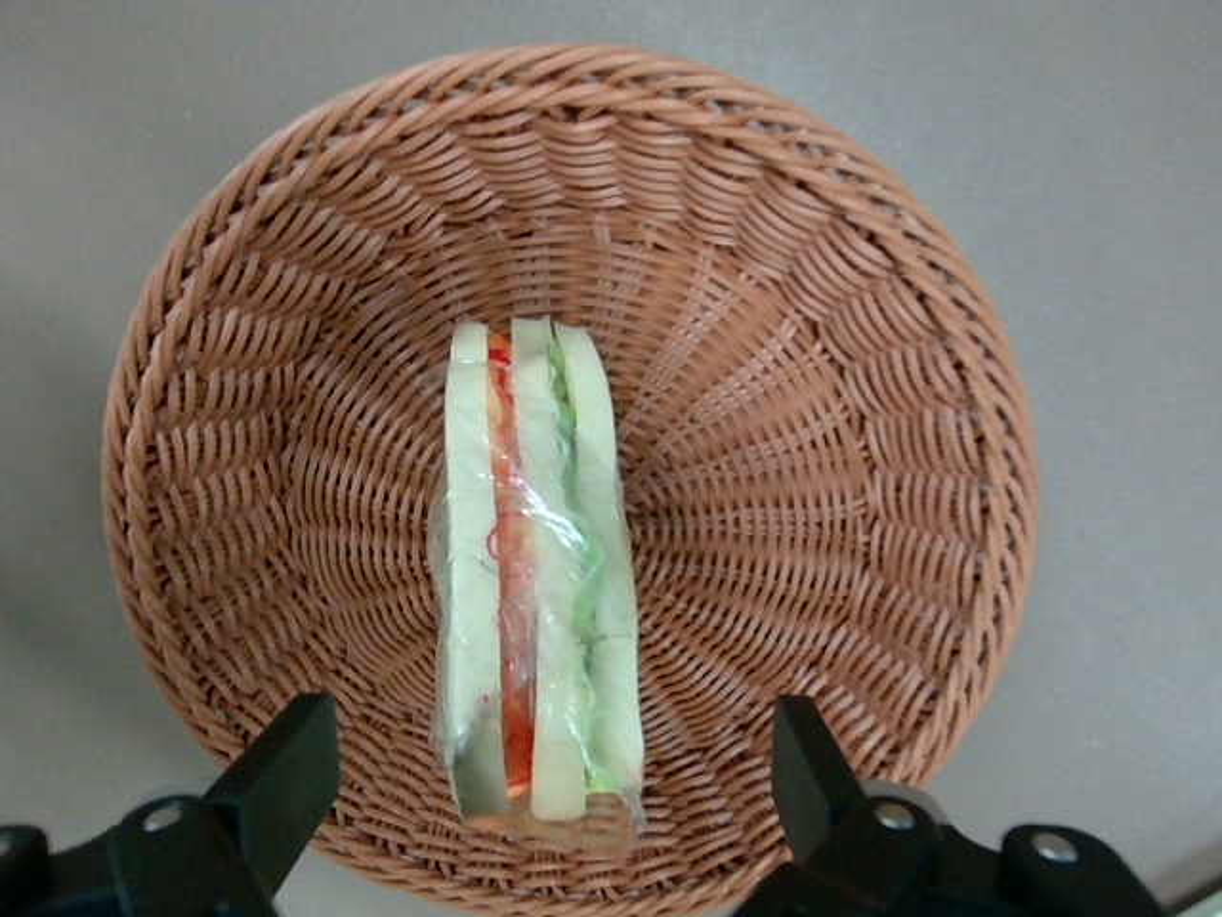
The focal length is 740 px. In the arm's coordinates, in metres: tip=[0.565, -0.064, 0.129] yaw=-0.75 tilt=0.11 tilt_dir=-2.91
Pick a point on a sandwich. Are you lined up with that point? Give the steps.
Sandwich: pixel (531, 612)
Where the gripper would land: (568, 670)
Error right in the picture ≈ -0.010 m
Error up in the picture ≈ 0.011 m
Picture right, in the arm's axes = (cos(yaw), sin(yaw)) = (cos(-0.75), sin(-0.75)) = (0.732, -0.682)
Picture up, in the arm's axes = (-sin(yaw), cos(yaw)) = (0.682, 0.732)
Move = error right × picture right + error up × picture up = -0.010 × (0.732, -0.682) + 0.011 × (0.682, 0.732) = (0.000, 0.015) m
Target = tip + move = (0.565, -0.064) + (0.000, 0.015) = (0.565, -0.049) m
Length of the move = √(0.000² + 0.015²) = 0.015 m
Lined up (within 0.02 m)? 0.015 < 0.02, so yes
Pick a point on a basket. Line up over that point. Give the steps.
Basket: pixel (821, 383)
Where the gripper would land: (568, 670)
Error right in the picture ≈ 0.079 m
Error up in the picture ≈ 0.055 m
Picture right, in the arm's axes = (cos(yaw), sin(yaw)) = (cos(-0.75), sin(-0.75)) = (0.732, -0.682)
Picture up, in the arm's axes = (-sin(yaw), cos(yaw)) = (0.682, 0.732)
Move = error right × picture right + error up × picture up = 0.079 × (0.732, -0.682) + 0.055 × (0.682, 0.732) = (0.095, -0.014) m
Target = tip + move = (0.565, -0.064) + (0.095, -0.014) = (0.660, -0.078) m
Length of the move = √(0.095² + (-0.014)²) = 0.096 m
Already lined up (within 0.02 m)? 0.096 ≥ 0.02, so no
